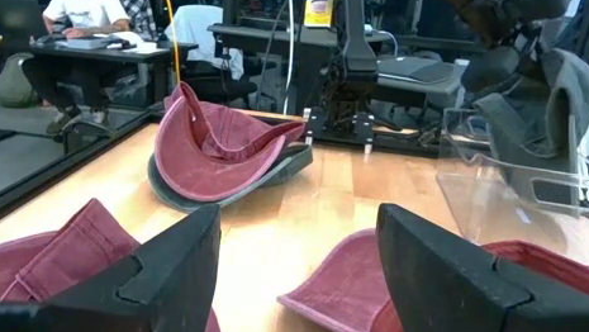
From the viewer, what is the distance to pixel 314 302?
0.358 meters

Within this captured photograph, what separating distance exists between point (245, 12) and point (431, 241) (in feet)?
5.373

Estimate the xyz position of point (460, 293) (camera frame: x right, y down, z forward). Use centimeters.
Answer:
(2.8, 2.1, 7.2)

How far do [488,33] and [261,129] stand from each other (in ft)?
1.082

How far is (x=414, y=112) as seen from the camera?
3.954 feet

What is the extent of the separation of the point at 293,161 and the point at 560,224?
31.0 cm

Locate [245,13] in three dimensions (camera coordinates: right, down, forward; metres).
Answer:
(-0.195, -0.598, 1.575)

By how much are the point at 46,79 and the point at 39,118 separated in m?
1.364

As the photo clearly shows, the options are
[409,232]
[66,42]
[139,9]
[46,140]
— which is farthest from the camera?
[46,140]

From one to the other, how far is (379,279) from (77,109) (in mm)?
2895

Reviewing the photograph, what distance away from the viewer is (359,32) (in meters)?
0.720

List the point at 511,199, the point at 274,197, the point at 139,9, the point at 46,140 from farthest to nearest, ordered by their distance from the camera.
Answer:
the point at 46,140 > the point at 139,9 > the point at 274,197 > the point at 511,199

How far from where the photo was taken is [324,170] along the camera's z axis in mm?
673

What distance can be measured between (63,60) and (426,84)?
7.801 feet

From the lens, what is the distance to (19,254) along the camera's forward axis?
31.2cm

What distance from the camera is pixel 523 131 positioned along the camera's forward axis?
49.6cm

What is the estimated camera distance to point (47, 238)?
32.5 cm

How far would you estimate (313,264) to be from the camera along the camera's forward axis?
1.394ft

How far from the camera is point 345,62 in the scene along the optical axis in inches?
28.07

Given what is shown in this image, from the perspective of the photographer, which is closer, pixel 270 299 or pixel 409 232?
pixel 409 232

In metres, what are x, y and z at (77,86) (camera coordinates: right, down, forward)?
(-1.444, -0.527, 2.607)

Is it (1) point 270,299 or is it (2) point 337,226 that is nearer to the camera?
(1) point 270,299

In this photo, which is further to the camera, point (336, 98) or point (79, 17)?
point (79, 17)
